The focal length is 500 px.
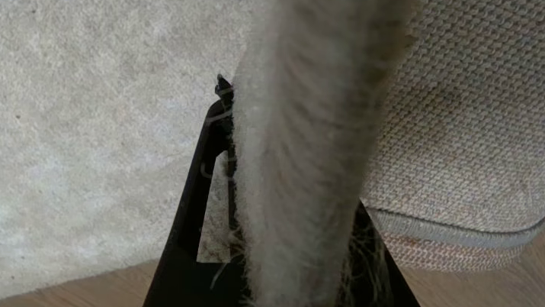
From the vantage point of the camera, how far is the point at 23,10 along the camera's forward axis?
27.1 cm

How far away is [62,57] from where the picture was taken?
0.978 feet

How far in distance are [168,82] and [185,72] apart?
1.6 cm

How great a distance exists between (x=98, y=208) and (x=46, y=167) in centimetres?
6.3

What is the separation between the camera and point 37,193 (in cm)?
42.6

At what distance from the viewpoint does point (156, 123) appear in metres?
0.34

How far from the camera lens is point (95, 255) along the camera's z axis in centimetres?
50.4

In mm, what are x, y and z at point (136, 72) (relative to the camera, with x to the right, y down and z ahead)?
(-89, -51, 303)

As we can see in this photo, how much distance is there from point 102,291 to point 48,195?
19.6 cm

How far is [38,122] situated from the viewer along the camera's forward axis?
1.145 feet

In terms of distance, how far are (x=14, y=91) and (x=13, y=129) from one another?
0.150 feet

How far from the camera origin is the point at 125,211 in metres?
0.43

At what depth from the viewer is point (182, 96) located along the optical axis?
31.6cm

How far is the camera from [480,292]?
459 mm

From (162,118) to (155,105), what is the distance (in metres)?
0.01

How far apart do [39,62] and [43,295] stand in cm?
42.2

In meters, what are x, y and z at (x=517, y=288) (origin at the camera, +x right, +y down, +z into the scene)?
(0.207, 0.115, 0.449)

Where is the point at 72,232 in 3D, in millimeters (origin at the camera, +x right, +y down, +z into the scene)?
(-203, 80, 473)
